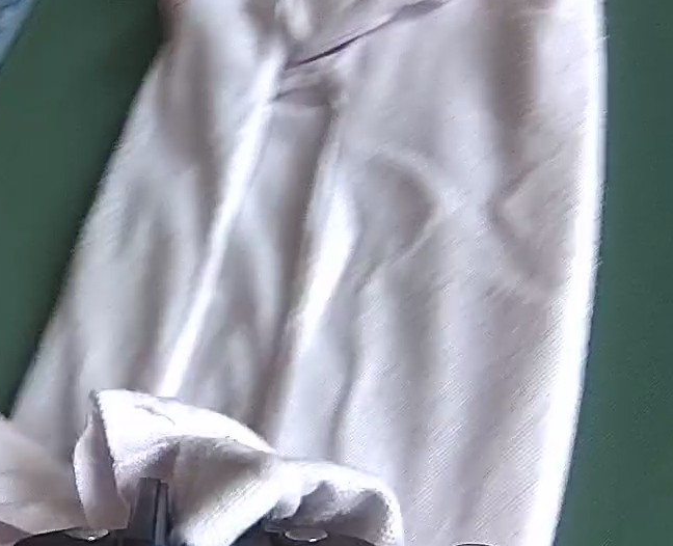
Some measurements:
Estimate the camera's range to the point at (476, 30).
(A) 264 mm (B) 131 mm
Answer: (A)
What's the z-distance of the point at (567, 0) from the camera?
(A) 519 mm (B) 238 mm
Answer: (B)
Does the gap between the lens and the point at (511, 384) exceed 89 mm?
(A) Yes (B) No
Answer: (A)
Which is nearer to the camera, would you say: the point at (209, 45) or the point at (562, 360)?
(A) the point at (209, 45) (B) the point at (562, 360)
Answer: (B)
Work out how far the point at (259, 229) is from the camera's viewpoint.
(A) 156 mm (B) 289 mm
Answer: (B)
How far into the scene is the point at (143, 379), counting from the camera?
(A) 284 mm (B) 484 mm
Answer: (A)
